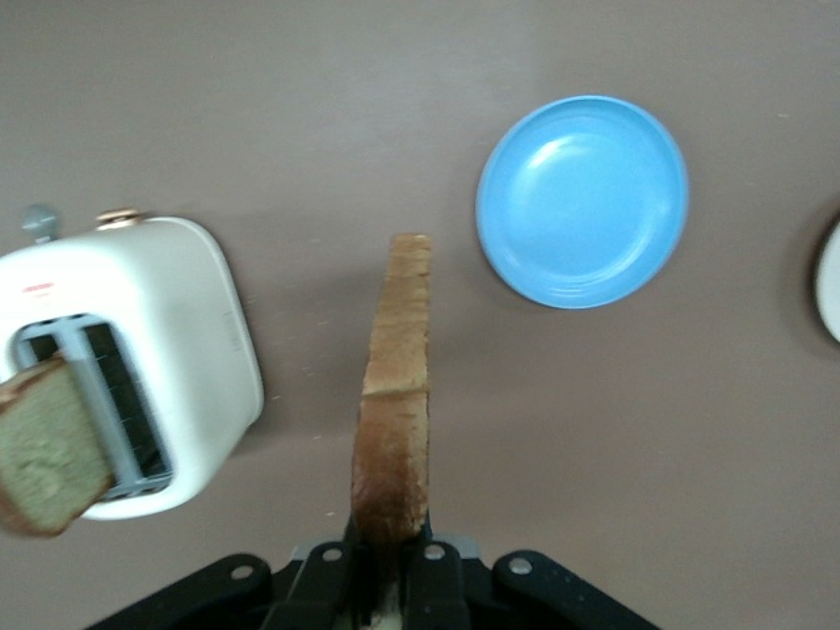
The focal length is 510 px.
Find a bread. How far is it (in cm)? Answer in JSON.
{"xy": [54, 462], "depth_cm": 35.1}
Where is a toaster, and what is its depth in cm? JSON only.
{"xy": [133, 295], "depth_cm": 35.4}
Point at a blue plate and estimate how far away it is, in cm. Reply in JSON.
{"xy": [582, 206], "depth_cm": 49.7}
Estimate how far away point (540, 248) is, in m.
0.507
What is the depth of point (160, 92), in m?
0.464
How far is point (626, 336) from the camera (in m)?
0.541
